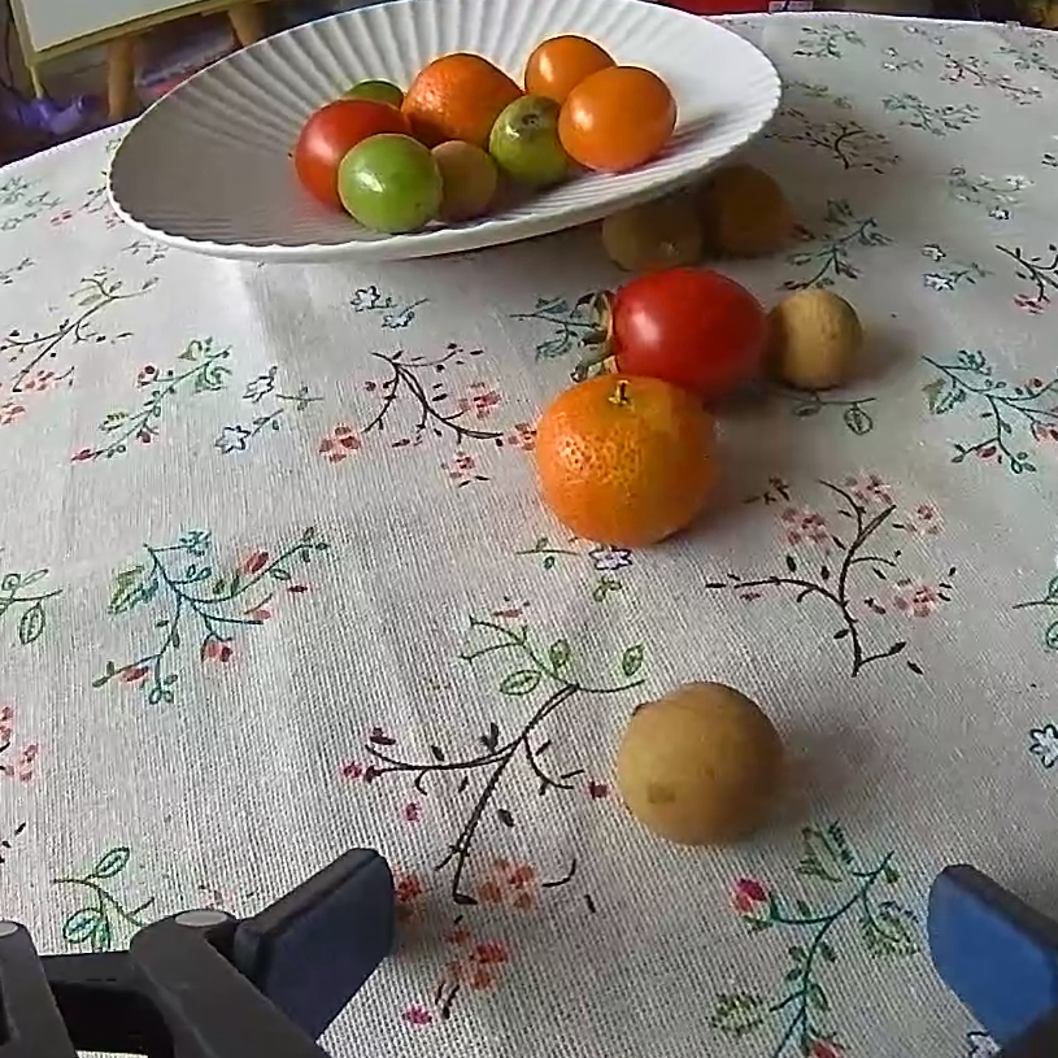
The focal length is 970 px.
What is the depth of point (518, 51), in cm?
30.9
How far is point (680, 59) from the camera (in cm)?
28.8
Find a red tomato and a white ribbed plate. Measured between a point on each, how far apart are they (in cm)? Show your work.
Red tomato: at (691, 330), depth ≈ 20.4 cm
White ribbed plate: at (201, 172), depth ≈ 25.2 cm
Gap in the image plane ≈ 16.9 cm
Depth gap = 25.2 - 20.4 = 4.8 cm
Total distance = √(gap in the image plane² + depth gap²) = √(16.9² + 4.8²) = 17.6 cm
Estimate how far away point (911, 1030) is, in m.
0.142
